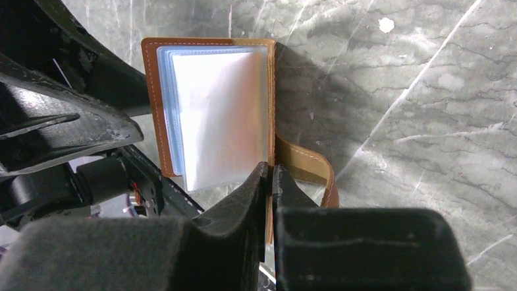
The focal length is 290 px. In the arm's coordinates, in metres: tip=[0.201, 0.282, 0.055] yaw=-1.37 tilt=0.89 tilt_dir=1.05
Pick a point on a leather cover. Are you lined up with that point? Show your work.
Leather cover: at (309, 167)
Where the gripper would land, going straight down: (309, 152)
Offset right in the picture ~ 0.000 m
Offset up in the picture ~ -0.009 m
Picture right, in the arm's axes = (cos(yaw), sin(yaw)) = (cos(-1.37), sin(-1.37)) = (0.199, -0.980)
Picture up, in the arm's axes = (-sin(yaw), cos(yaw)) = (0.980, 0.199)
Move = offset right * picture right + offset up * picture up = 0.000 * (0.199, -0.980) + (-0.009) * (0.980, 0.199) = (-0.009, -0.002) m
Target = tip + move = (0.201, 0.282) + (-0.009, -0.002) = (0.192, 0.280) m
Length of the move = sqrt((-0.009)**2 + (-0.002)**2) = 0.009 m
Lined up (within 0.02 m)? 0.009 < 0.02, so yes
